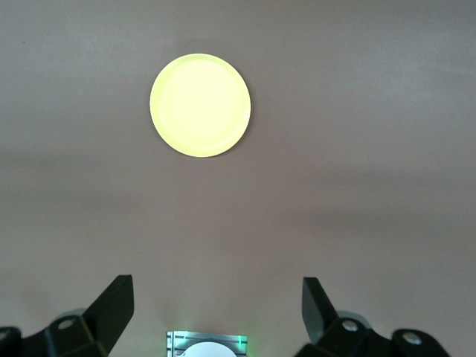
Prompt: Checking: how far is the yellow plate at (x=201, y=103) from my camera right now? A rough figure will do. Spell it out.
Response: fifty-four centimetres

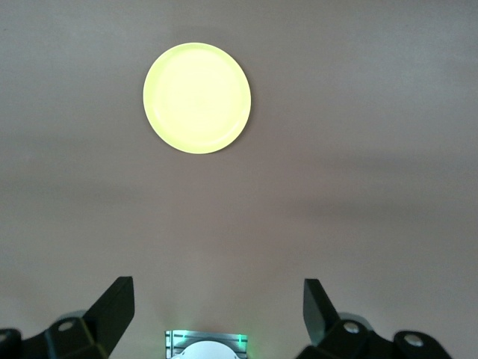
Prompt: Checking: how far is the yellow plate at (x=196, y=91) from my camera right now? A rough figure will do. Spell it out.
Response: fifty centimetres

